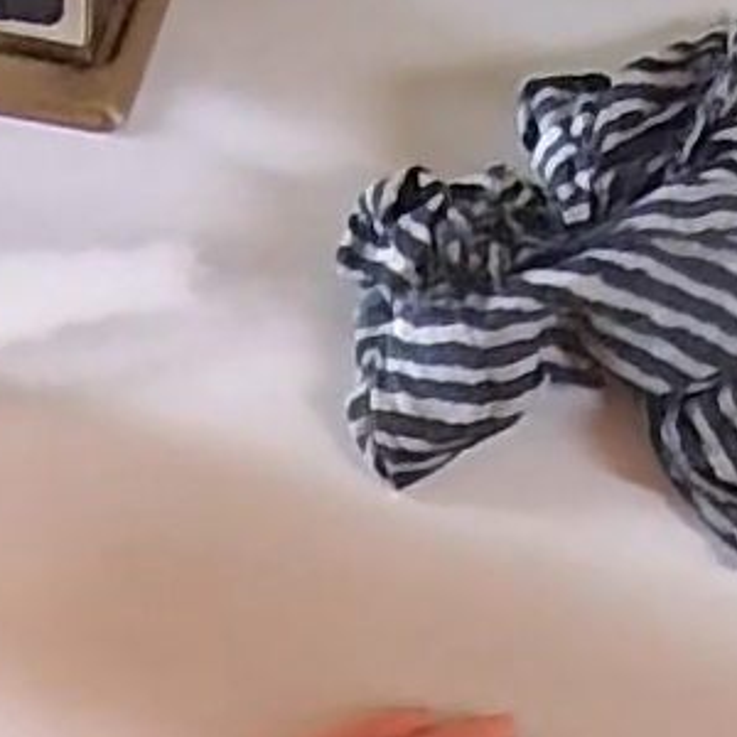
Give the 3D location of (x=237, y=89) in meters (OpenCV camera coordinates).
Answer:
(-0.048, -0.101, 0.506)

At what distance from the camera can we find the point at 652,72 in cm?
46.9

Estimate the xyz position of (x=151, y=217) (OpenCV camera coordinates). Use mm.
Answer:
(-76, -53, 490)

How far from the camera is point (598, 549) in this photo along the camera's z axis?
0.437 metres

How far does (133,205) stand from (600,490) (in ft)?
0.627

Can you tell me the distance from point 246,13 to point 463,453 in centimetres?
18.8

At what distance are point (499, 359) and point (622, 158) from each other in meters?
0.077

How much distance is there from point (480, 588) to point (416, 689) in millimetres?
38

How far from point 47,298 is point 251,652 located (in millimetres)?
146

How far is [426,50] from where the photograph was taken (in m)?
0.517

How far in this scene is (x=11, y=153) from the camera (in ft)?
1.660

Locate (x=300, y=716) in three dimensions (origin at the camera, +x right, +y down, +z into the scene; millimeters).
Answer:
(-20, 105, 414)

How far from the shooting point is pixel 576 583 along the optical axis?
432mm

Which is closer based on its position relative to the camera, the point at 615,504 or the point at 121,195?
the point at 615,504

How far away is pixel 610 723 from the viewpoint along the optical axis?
0.411 meters

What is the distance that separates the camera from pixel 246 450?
459 mm

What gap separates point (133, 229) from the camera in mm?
490

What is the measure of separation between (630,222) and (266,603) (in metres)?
0.163

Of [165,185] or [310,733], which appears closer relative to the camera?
[310,733]

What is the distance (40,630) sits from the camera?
43.0 cm

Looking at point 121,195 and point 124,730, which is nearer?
point 124,730
